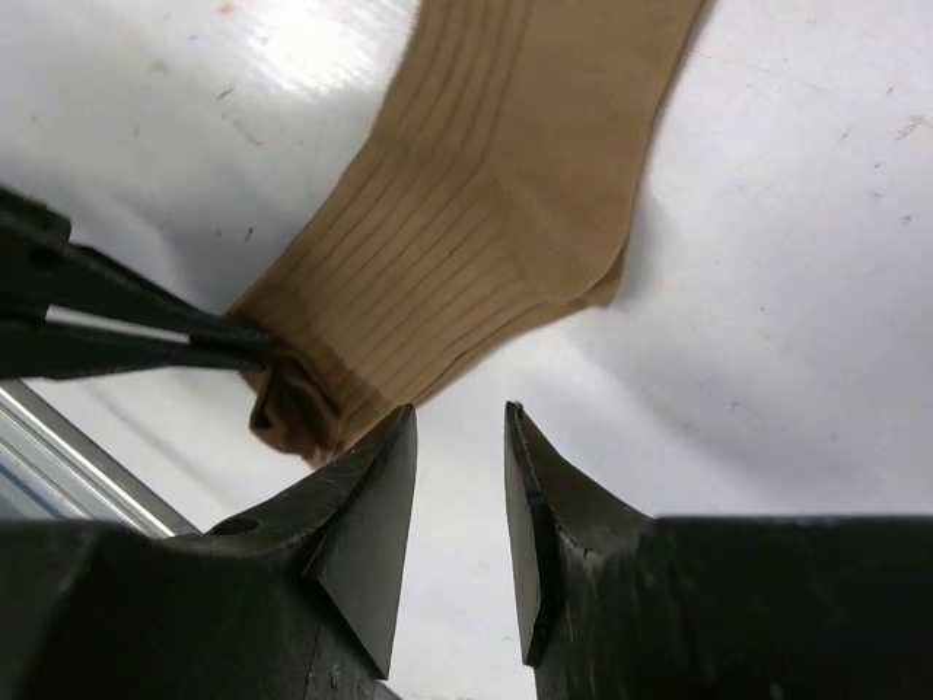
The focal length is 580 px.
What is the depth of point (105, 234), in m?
0.257
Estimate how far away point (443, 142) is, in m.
0.182
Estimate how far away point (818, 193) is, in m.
0.155
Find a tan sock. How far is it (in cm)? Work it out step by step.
Location: (474, 225)
Edges: (364, 146), (610, 300)
Span in pixels = √((610 - 364)² + (300 - 146)²) = 290 px
True span ≈ 9.7 cm
Distance = focal length × true span / span in pixels = 580 × 9.7 / 290 = 19.4 cm
